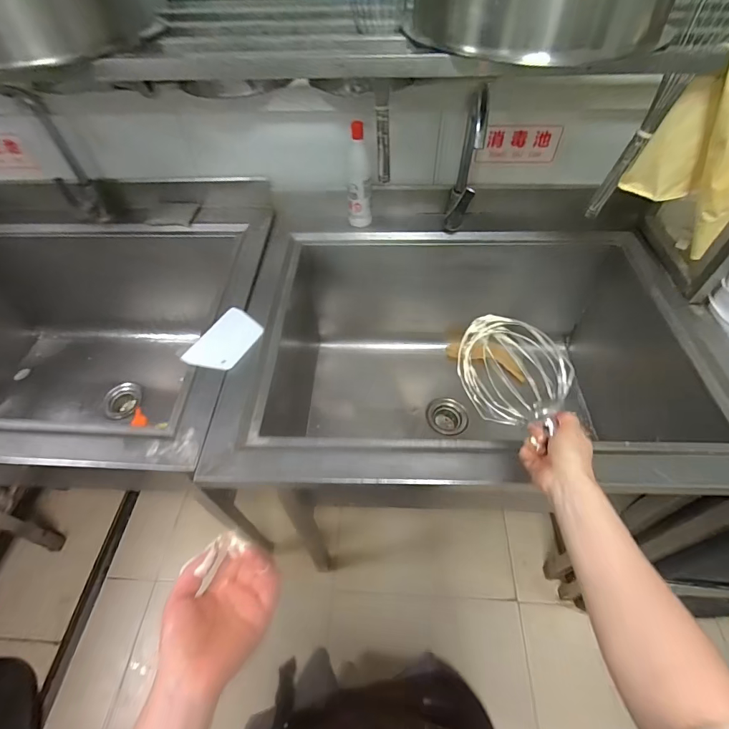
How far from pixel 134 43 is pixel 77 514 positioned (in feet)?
4.802

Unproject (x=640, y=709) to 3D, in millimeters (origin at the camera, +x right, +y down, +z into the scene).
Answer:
(225, 281, 326)

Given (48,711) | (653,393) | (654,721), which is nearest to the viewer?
(654,721)

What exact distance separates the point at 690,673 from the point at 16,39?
1.049m

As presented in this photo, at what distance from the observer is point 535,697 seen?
3.718 feet

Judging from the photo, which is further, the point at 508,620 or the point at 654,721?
the point at 508,620

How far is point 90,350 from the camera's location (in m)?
1.309

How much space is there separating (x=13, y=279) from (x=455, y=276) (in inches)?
52.09

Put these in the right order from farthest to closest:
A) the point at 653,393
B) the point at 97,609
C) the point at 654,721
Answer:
the point at 97,609, the point at 653,393, the point at 654,721

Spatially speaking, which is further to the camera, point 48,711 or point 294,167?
point 48,711

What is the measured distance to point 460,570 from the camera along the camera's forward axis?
136.1 cm

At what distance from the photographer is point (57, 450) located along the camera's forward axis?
753 millimetres

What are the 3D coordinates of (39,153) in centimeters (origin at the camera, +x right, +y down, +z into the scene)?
(-78.1, -50.6, 96.0)

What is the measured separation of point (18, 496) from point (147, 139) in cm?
119.5

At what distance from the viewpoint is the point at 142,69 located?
0.790 meters

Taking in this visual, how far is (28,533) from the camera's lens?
134.1 centimetres

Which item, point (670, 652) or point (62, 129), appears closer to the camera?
point (670, 652)

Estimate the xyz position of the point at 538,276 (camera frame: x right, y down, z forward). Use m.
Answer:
(0.468, -0.237, 1.074)

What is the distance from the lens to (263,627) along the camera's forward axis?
0.381 meters

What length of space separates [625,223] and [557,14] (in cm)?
65.3

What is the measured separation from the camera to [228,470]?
2.051 ft

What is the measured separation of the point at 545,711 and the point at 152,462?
126.0cm

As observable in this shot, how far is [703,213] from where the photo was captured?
650mm
